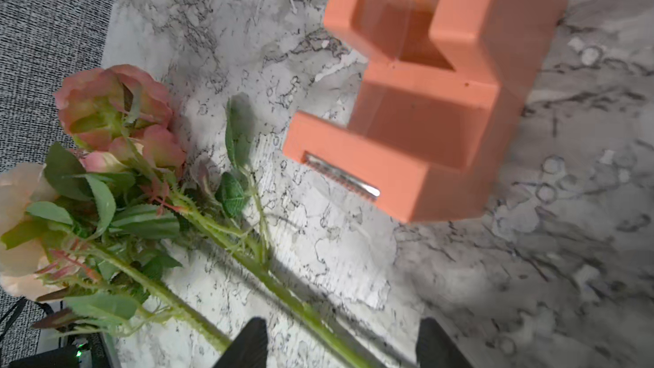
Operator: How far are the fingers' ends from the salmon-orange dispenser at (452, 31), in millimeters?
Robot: 87
